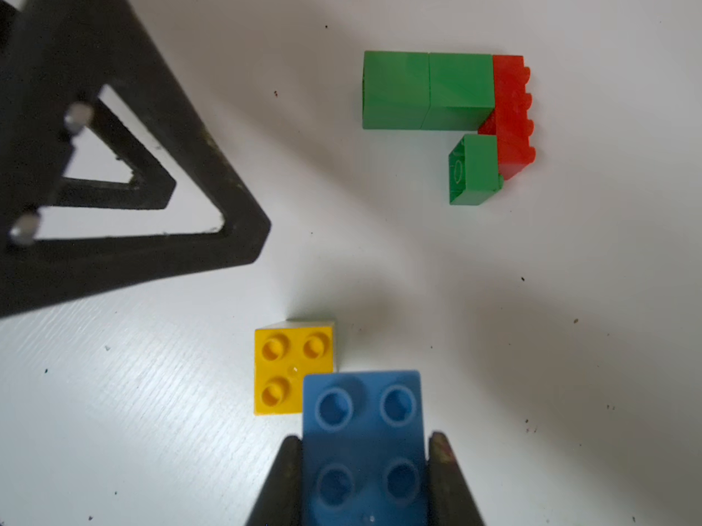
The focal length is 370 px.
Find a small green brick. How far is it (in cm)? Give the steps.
Location: (394, 70)
Endpoints: (362, 89), (429, 90)
Apparent size = √((429 − 362)² + (90 − 89)²) = 67 px
True size ≈ 4.0 cm
Depth = focal length × true size / apparent size = 370 × 4.0 / 67 = 22.1 cm
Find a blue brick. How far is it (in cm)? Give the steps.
Location: (364, 440)
Endpoints: (302, 480), (425, 480)
Apparent size = 425 − 302 = 123 px
True size ≈ 2.7 cm
Depth = focal length × true size / apparent size = 370 × 2.7 / 123 = 8.1 cm
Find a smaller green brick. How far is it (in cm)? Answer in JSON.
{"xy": [475, 181], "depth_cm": 21.4}
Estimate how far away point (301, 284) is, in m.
0.23
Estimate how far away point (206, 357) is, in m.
0.22
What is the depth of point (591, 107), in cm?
26.5
